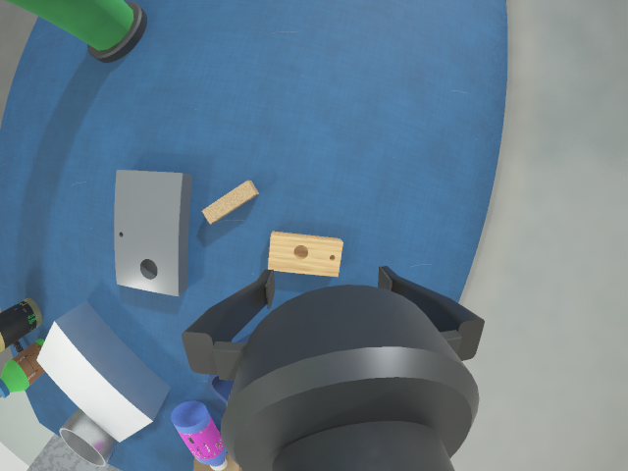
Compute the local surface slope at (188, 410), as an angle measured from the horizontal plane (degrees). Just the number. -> 90
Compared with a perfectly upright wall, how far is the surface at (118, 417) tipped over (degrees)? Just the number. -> 90
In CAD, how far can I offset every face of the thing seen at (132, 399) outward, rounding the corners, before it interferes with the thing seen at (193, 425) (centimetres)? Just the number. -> 2.3
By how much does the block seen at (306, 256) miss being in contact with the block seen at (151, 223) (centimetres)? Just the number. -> 9.5
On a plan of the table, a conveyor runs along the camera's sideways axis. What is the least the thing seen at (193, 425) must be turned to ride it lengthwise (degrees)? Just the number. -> 82
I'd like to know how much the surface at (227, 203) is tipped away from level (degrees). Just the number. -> 0
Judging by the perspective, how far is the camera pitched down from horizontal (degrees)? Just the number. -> 79
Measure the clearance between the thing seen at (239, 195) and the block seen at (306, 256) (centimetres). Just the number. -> 4.1
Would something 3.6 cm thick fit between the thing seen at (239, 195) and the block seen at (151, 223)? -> Nope.
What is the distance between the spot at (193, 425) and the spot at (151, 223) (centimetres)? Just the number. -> 26.4
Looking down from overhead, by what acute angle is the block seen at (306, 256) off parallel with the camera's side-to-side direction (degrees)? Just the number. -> 7
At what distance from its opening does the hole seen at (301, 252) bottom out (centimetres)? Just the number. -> 1.0
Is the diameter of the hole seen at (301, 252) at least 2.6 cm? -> Nope.
